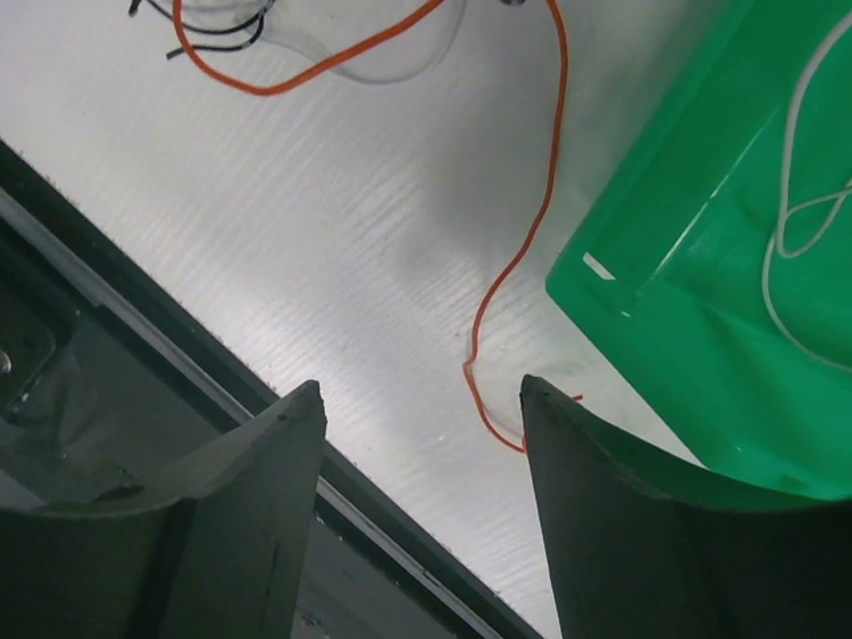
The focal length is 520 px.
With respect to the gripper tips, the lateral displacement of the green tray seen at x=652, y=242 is 6 cm to the right.
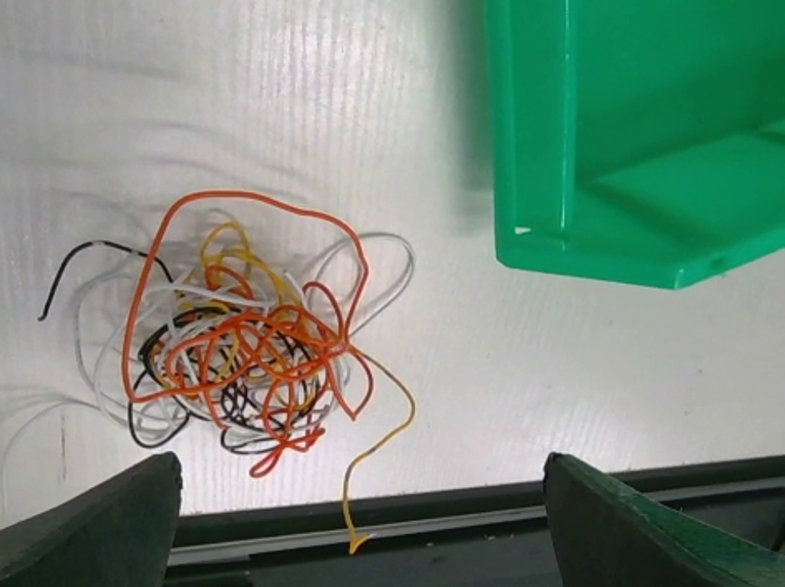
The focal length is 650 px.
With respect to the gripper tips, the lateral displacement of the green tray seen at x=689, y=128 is 14 cm to the right.
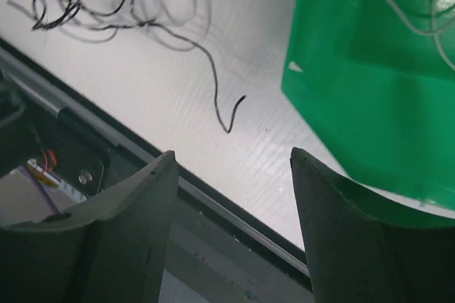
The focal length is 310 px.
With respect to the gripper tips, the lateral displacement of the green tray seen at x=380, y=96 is 8 cm to the right.
